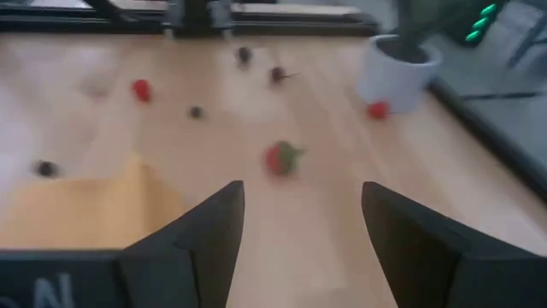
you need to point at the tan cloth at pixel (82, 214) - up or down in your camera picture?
down

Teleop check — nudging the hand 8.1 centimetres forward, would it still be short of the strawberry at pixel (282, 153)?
yes

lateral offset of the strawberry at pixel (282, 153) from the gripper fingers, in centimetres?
left: 0.4 centimetres

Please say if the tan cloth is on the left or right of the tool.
left

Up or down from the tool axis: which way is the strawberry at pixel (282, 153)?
down

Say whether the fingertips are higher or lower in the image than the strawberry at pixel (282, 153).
lower

